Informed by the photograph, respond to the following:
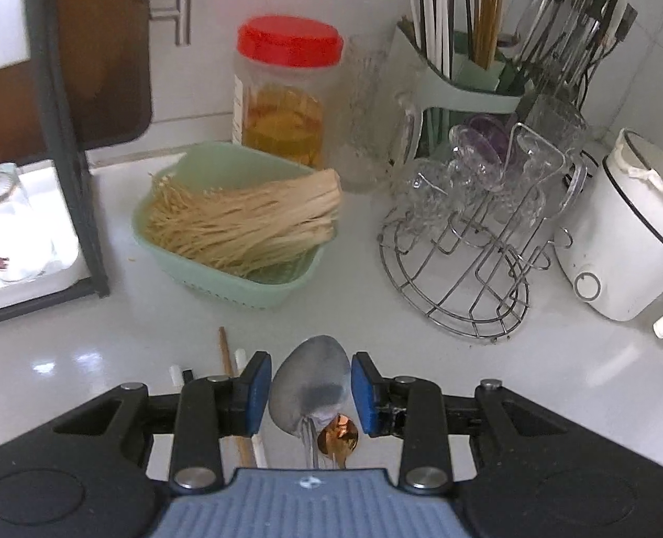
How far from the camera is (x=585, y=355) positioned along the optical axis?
13.76 inches

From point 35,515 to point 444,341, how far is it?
31.7cm

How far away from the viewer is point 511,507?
51mm

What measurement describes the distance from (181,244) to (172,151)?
18.3 cm

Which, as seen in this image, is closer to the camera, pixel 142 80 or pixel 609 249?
pixel 142 80

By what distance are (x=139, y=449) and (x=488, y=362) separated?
1.004ft

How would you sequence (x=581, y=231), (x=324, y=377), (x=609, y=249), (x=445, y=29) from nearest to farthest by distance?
(x=324, y=377) < (x=445, y=29) < (x=609, y=249) < (x=581, y=231)

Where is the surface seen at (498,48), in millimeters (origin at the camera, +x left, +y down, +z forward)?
(-220, -285, 419)

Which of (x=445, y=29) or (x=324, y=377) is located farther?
(x=445, y=29)

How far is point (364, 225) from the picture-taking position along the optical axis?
0.389m

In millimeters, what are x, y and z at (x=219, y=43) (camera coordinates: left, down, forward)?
(105, -216, 319)

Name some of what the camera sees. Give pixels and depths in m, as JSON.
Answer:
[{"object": "steel spoon", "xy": [309, 387], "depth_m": 0.145}, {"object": "white counter", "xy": [50, 376], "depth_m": 0.218}, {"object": "white tabletop", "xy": [575, 387], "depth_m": 0.321}, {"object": "small copper-coloured spoon", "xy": [339, 436], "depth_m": 0.239}]

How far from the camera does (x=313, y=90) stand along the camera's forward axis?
1.026 feet

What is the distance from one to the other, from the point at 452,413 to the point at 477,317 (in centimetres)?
27.5

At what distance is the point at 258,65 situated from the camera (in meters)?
0.282

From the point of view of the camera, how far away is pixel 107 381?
231 mm

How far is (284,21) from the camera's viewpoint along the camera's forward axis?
29.6cm

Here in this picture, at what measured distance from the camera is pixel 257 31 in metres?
0.268
